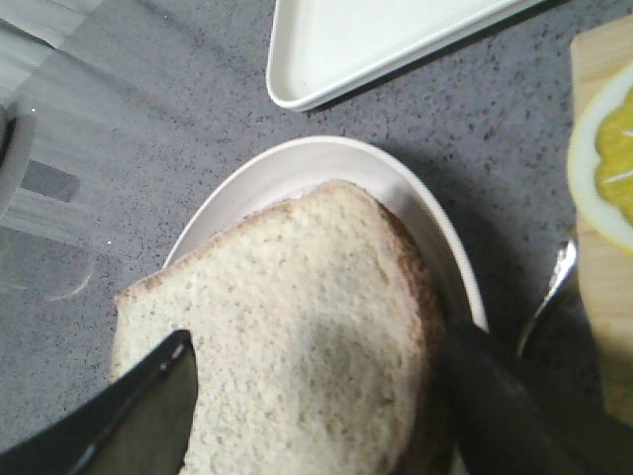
Lateral offset direction of the egg at x=600, y=143 relative to the TCP: left or right? Reply in plain English.
=> In this image, the egg at x=600, y=143 sits on the gripper's right.
In the image seen by the wrist camera, must the arm shift upward or downward to aim at the wooden cutting board at x=600, y=49? Reply in plain English.
=> The gripper, to aim squarely at the wooden cutting board at x=600, y=49, must move in the image up.
In the wrist cam, what up/down offset separates the end effector's pointing axis from the plate at x=300, y=163? No need to be exact. Reply in plain English.
=> Seen from the wrist camera, the plate at x=300, y=163 sits off the gripper axis vertically, at 22 millimetres up.
how far left or right do the fingers have to go to be in line with the white tray at x=330, y=45
No need to be exact. Reply in plain English.
=> The left/right displacement of the white tray at x=330, y=45 relative to the tool tip is 5 millimetres right.
How far ahead along the tool axis is the white tray at x=330, y=45 from the TCP? No need to be exact. Reply in plain English.
=> Measured along the approach axis, the fingertips are short of the white tray at x=330, y=45 by 169 millimetres.
Gripper-frame vertical error to the white tray at x=330, y=45? No need to be exact. Reply in plain English.
=> Viewed through the wrist-mounted camera, the white tray at x=330, y=45 is displaced vertically from the gripper's boresight by 70 millimetres up.
What's the remaining forward stroke to the egg at x=600, y=143? No need to be exact. Reply in plain English.
=> Measured along the approach axis, the fingertips are short of the egg at x=600, y=143 by 27 millimetres.
wrist camera: gripper needs up or down to point at the egg at x=600, y=143? Reply in plain English.
=> In my own camera frame, to point at the egg at x=600, y=143 I have to go up.
